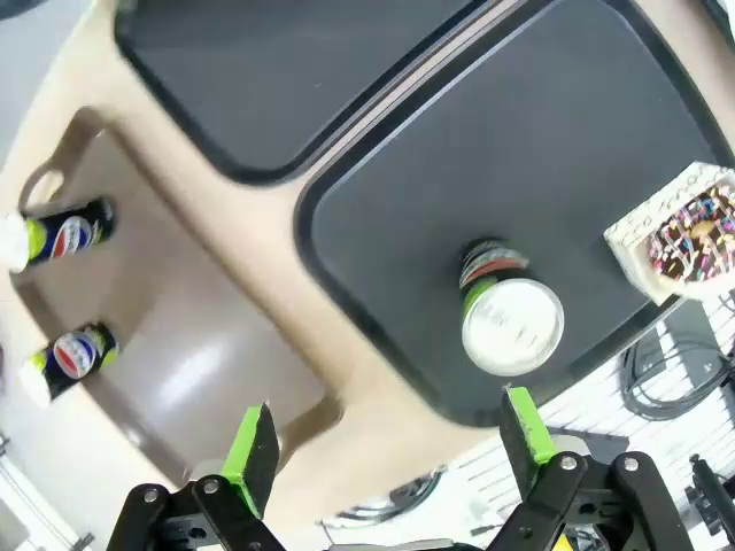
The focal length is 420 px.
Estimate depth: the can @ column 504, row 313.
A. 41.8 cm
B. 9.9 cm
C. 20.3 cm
C. 20.3 cm
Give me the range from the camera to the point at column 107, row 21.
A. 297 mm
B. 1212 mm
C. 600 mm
A. 297 mm
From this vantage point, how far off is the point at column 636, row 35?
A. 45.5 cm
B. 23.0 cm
B. 23.0 cm
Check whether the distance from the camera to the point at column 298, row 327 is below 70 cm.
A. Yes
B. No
A. Yes
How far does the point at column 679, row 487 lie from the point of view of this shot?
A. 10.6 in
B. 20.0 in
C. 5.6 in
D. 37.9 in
B. 20.0 in
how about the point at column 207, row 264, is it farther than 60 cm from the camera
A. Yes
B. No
B. No
